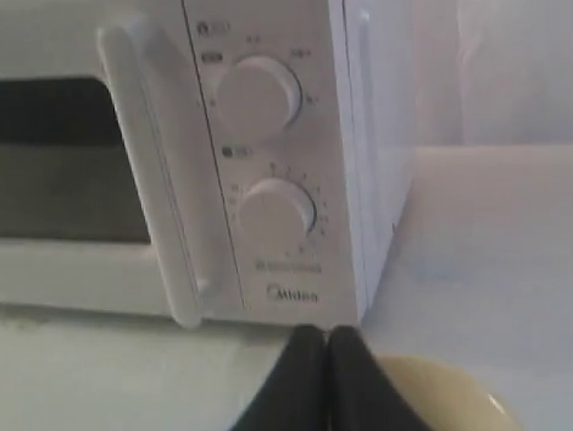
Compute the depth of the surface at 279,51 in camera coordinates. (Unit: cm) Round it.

32

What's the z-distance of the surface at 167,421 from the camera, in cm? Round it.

39

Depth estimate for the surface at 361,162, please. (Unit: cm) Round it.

39

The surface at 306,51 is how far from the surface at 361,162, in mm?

95

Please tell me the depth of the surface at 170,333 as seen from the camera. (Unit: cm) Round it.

47

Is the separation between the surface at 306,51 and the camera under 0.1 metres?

no

